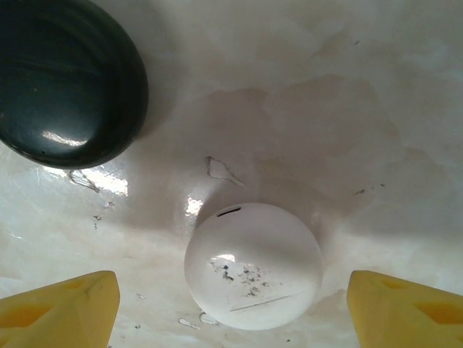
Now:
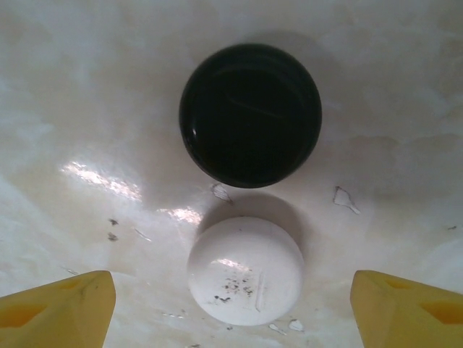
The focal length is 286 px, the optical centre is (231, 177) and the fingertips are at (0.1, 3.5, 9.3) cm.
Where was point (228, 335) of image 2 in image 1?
[139, 334]
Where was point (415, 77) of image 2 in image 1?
[267, 7]
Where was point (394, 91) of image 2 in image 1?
[245, 29]
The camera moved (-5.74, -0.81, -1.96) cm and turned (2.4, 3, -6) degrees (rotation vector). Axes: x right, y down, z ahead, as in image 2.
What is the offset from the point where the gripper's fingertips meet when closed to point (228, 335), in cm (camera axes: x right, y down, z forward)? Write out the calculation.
Match in image 1: (139, 334)
Lens distortion: small
Corrected for the turn = (139, 334) rotated by (-2.4, -3, 6) degrees = (102, 341)
Shift in x = 102 - 228 = -126 px
Pixels from centre = 102 - 231 = -129 px
Depth = (focal length * move right - pixels from centre * move ahead) / shift = (286 * (-5.74) - (-129) * (-1.96)) / (-126) = (-1641.64 - 252.84) / (-126) = -1894.48 / (-126) = 15.0 cm
Right of the camera = (x - centre x) * depth / focal length = (228 - 231) * 15.0 / 286 = -0.2 cm
Down from the camera = (y - centre y) * depth / focal length = (335 - 177) * 15.0 / 286 = 8.3 cm
From the fingertips = (right, down, depth) - fingertips = (-0.2, 8.3, 15.0) - (0.1, 3.5, 9.3) = (-0.3, 4.8, 5.7) cm
Would closing now pinch that exact spot? no
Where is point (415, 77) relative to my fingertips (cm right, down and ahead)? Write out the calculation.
Match in image 1: (267, 7)
Lens distortion: small
Corrected for the turn = (267, 7) rotated by (-2.4, -3, 6) degrees = (268, 28)
Shift in x = 268 - 415 = -147 px
Pixels from centre = 268 - 231 = 37 px
Depth = (focal length * move right - pixels from centre * move ahead) / shift = (286 * (-5.74) - 37 * (-1.96)) / (-147) = (-1641.64 - (-72.52)) / (-147) = -1569.12 / (-147) = 10.7 cm
Right of the camera = (x - centre x) * depth / focal length = (415 - 231) * 10.7 / 286 = 6.9 cm
Down from the camera = (y - centre y) * depth / focal length = (77 - 177) * 10.7 / 286 = -3.7 cm
From the fingertips = (right, down, depth) - fingertips = (6.9, -3.7, 10.7) - (0.1, 3.5, 9.3) = (6.8, -7.2, 1.4) cm
Would closing now pinch that exact spot? no
